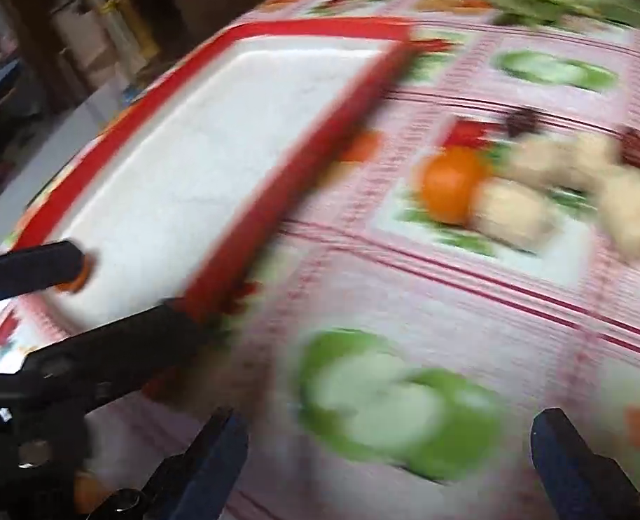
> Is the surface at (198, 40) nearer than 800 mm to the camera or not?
no
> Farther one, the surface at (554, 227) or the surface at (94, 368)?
It's the surface at (554, 227).
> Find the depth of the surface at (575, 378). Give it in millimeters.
131 mm from the camera.
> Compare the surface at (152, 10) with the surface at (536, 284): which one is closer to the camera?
The surface at (536, 284) is the nearer one.
